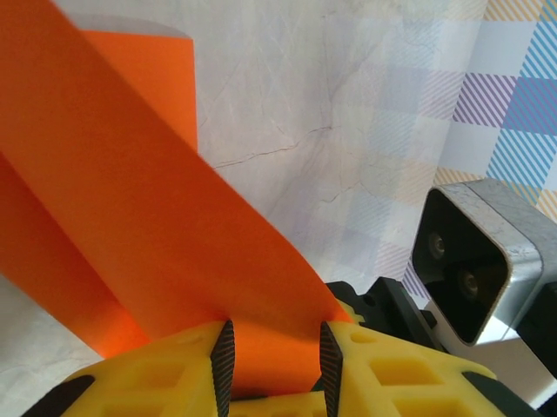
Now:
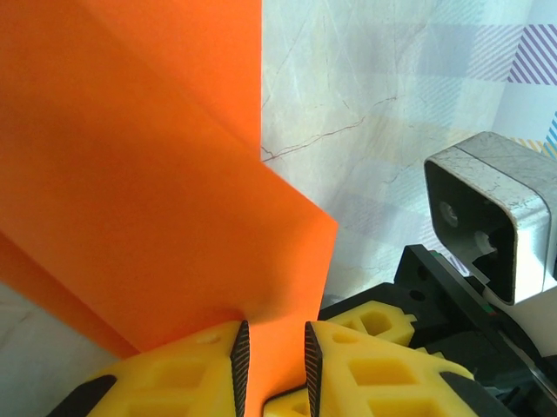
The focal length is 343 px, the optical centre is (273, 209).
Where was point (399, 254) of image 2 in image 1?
[343, 270]
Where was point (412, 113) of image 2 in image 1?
[349, 141]
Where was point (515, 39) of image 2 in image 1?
[457, 84]
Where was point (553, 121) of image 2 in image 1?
[492, 158]
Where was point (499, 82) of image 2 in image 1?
[443, 120]
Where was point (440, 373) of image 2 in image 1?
on the gripper
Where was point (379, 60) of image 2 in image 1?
[313, 95]
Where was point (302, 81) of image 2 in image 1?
[237, 108]
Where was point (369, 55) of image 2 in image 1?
[302, 90]
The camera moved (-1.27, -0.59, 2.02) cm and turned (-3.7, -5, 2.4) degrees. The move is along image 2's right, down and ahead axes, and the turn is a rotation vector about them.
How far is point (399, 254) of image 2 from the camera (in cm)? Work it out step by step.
Same point in image 1: (343, 270)
Lens distortion: small
With the camera's turn undone = (343, 270) rotated by (3.7, 5, -2.4) degrees = (376, 245)
Shift in x = 376 − 399 = -23 px
Pixels from centre = 376 − 273 = 103 px
Depth = (focal length × move right − pixels from centre × move ahead) ÷ shift = (343 × (-1.27) − 103 × 2.02) ÷ (-23) = (-435.61 − 208.06) ÷ (-23) = -643.67 ÷ (-23) = 28.0 cm
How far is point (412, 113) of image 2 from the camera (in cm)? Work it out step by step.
Same point in image 1: (349, 141)
Lens distortion: small
With the camera's turn undone = (349, 141) rotated by (3.7, 5, -2.4) degrees = (379, 112)
Shift in x = 379 − 412 = -33 px
Pixels from centre = 379 − 273 = 106 px
Depth = (focal length × move right − pixels from centre × move ahead) ÷ shift = (343 × (-1.27) − 106 × 2.02) ÷ (-33) = (-435.61 − 214.12) ÷ (-33) = -649.73 ÷ (-33) = 19.7 cm
